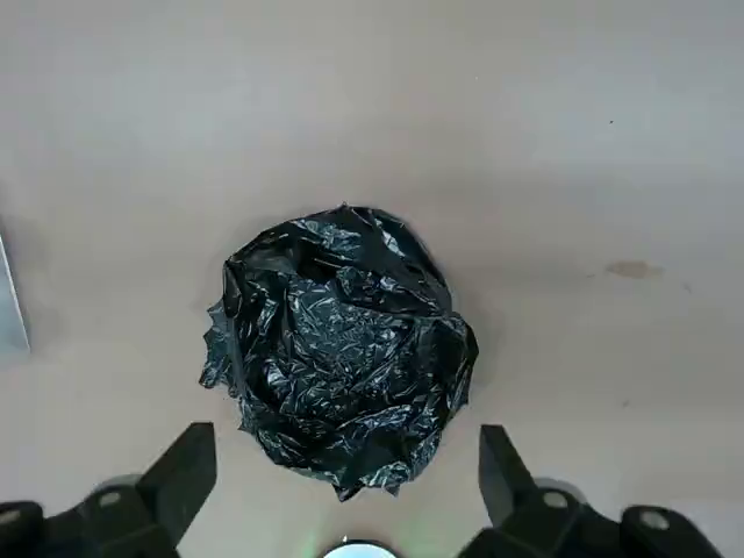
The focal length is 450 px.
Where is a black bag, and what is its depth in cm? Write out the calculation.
Location: (342, 351)
Opposite edges: (249, 244), (434, 451)
Span in the image = √((434 - 249)² + (451 - 244)²) = 278 px
Real span ≈ 35.7 cm
Distance from the camera = focal length · real span / span in the image = 450 · 35.7 / 278 = 57.8 cm
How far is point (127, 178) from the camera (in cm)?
53.7
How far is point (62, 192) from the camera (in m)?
0.54
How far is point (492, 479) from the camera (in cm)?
12.4
